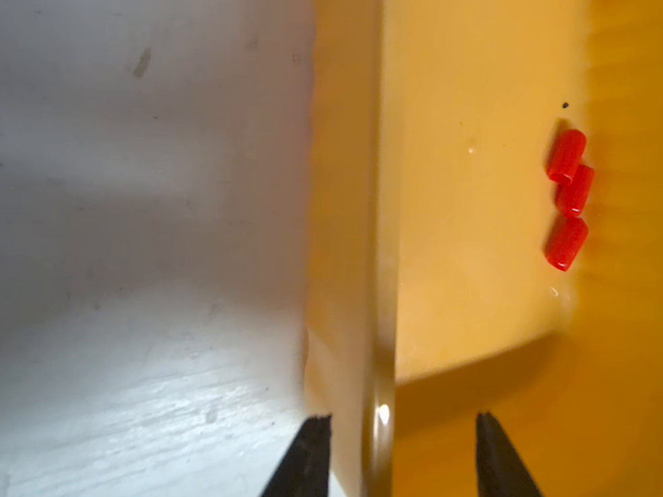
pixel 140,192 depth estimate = 5.1 inches
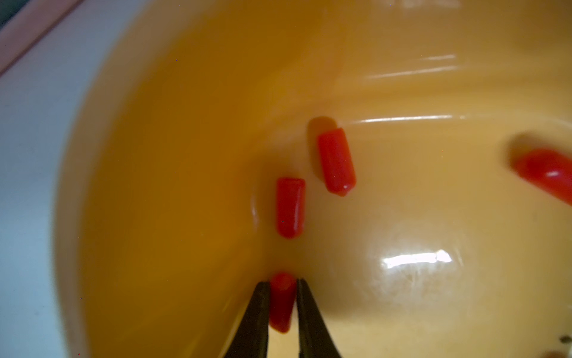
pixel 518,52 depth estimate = 2.5 inches
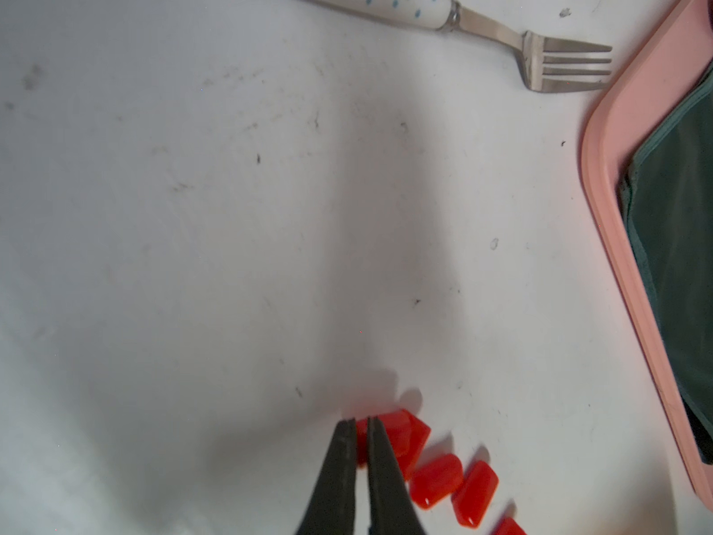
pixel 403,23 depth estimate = 4.0 inches
